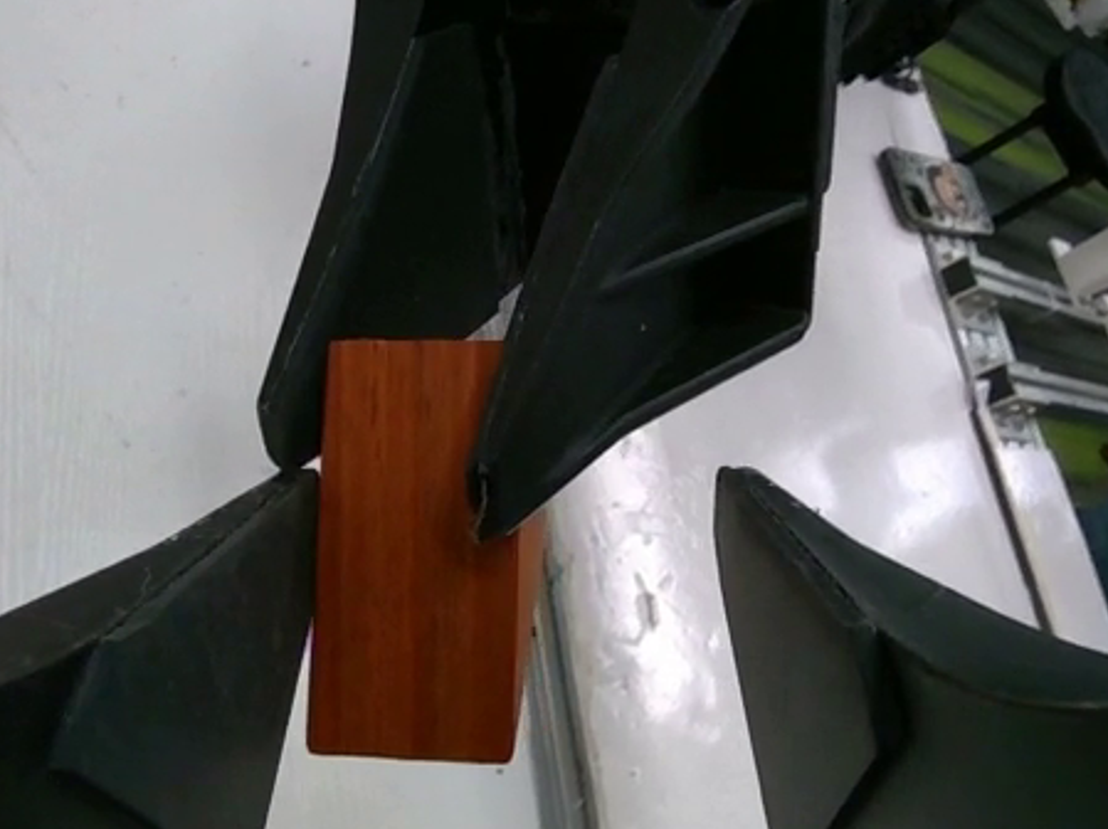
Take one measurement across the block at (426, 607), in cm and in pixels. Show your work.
Real span ≈ 5.8 cm
Opposite edges: (421, 758), (437, 342)
Span in pixels = √((437 − 421)² + (758 − 342)²) = 416 px
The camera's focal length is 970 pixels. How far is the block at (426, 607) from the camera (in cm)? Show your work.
Depth = focal length × real span ÷ span in pixels = 970 × 5.8 ÷ 416 = 13.5 cm
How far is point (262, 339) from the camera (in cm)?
43.9
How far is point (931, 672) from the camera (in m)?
0.071
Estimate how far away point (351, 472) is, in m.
0.137
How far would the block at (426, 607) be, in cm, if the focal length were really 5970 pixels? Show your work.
Depth = focal length × real span ÷ span in pixels = 5970 × 5.8 ÷ 416 = 83.2 cm
